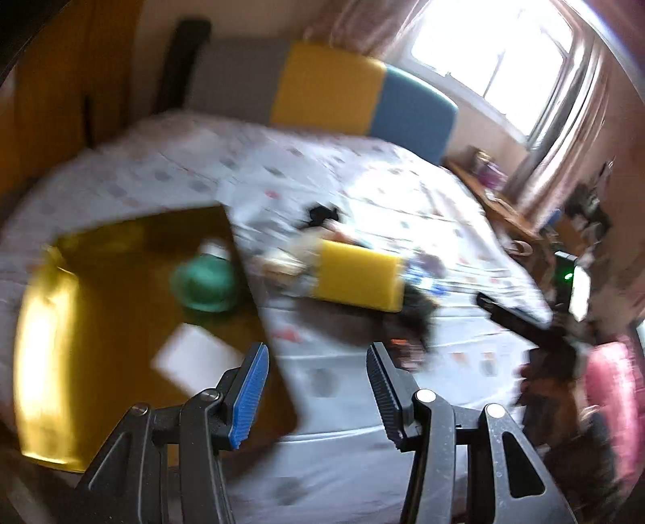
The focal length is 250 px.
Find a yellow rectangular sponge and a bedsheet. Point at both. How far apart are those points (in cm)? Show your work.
Yellow rectangular sponge: pixel (354, 275), depth ~ 28.5 cm
Bedsheet: pixel (339, 470), depth ~ 18.4 cm
Difference in the image plane ~ 18.6 cm
Depth difference = 28.5 - 18.4 = 10.1 cm
Distance = sqrt(difference in the image plane**2 + depth difference**2) = sqrt(18.6**2 + 10.1**2) = 21.2 cm
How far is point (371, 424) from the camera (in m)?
0.223
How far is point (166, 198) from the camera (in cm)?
35.5
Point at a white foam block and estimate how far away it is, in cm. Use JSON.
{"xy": [193, 359], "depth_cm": 20.0}
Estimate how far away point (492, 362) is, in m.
0.328
